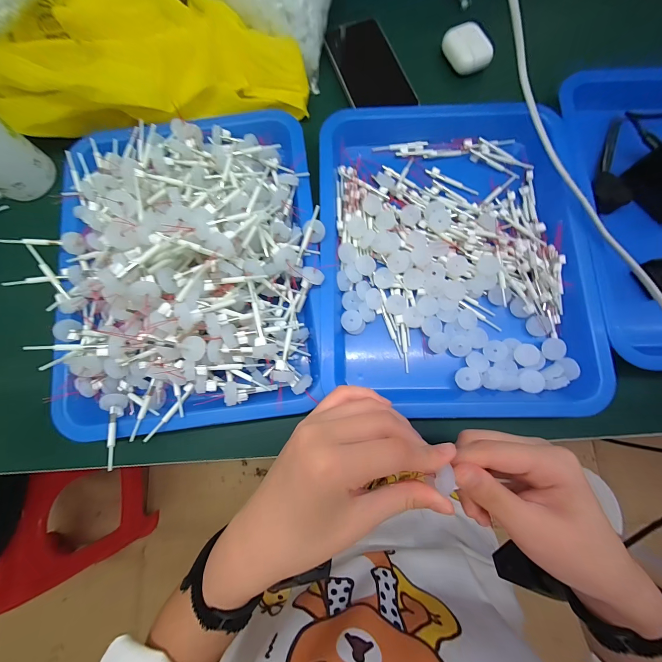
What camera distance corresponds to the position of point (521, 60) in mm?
268

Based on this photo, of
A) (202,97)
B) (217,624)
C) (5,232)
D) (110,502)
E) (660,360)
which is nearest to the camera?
(217,624)

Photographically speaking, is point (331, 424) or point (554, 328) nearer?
point (331, 424)

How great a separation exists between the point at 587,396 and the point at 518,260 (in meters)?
0.139

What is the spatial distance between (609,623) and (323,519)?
232mm

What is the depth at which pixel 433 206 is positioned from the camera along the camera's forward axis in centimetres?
29.8

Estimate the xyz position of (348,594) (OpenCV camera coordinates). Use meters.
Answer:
(0.018, 0.264, 0.284)

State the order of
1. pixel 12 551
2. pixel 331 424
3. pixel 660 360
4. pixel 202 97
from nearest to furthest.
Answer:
pixel 331 424, pixel 660 360, pixel 202 97, pixel 12 551

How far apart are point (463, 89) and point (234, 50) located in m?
0.282

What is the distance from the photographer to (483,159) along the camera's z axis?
1.055 ft

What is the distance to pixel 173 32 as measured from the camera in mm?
295

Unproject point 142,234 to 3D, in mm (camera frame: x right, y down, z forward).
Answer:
(-148, -75, 222)

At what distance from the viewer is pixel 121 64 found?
285 millimetres

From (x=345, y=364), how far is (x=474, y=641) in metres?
0.275

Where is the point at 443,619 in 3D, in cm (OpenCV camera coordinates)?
(10.8, 27.7, 27.2)

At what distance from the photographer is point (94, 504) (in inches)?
38.45

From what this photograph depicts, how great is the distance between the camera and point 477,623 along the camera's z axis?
0.284 m

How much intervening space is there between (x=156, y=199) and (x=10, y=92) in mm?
248

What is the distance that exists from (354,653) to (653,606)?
7.96 inches

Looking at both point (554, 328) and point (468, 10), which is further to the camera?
point (468, 10)

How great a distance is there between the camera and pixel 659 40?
343mm

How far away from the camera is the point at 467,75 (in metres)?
0.356
